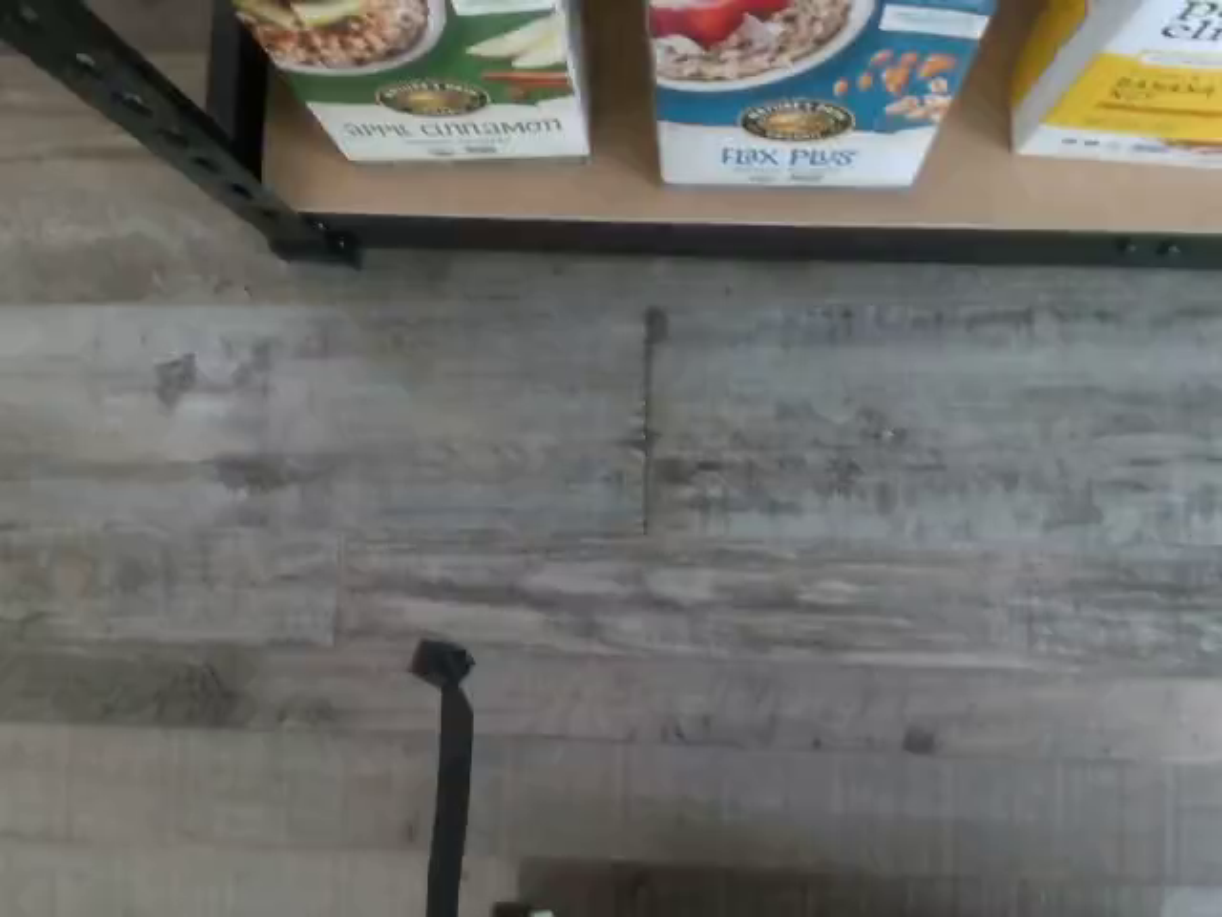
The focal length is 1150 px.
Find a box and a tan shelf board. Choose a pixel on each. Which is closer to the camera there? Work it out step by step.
Box: pixel (405, 77), depth ~ 49.3 cm
Tan shelf board: pixel (974, 186), depth ~ 58.2 cm
Compare the depths: 49.3 < 58.2
Closer to the camera: box
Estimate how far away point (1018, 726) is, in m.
0.64
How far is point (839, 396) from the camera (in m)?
0.65
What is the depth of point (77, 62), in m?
0.42
